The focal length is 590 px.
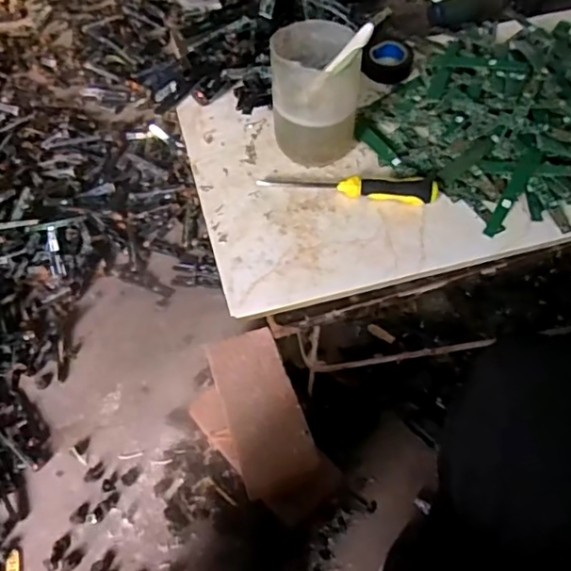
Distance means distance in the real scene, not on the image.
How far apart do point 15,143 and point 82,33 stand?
337 mm

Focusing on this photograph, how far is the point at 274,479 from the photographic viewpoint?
2.445 ft

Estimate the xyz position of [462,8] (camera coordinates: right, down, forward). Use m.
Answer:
(0.192, -0.302, 0.639)

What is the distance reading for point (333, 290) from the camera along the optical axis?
46.9cm

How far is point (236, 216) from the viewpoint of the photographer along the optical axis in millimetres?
509

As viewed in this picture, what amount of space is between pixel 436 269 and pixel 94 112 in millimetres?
898

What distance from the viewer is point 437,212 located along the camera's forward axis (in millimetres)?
515

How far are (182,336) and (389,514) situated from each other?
15.75 inches

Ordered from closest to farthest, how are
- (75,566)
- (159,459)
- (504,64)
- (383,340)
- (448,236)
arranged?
(448,236), (504,64), (75,566), (159,459), (383,340)

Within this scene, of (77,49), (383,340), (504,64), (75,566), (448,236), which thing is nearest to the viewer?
(448,236)

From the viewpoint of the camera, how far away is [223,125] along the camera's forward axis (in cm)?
57.0

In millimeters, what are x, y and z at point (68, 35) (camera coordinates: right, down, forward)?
(-468, -540, 1266)

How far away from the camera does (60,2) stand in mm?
1318

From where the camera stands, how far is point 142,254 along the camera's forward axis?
1.00 meters

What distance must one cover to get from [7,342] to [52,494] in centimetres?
24.1

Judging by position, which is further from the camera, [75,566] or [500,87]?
[75,566]

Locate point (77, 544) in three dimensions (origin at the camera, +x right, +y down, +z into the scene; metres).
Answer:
(-0.271, 0.338, 0.766)

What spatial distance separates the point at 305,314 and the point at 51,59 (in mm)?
1042

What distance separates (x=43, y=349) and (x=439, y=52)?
2.267 feet

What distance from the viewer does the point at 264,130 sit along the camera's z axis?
56.4 centimetres

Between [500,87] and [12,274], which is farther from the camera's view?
[12,274]

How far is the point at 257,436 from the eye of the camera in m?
0.75
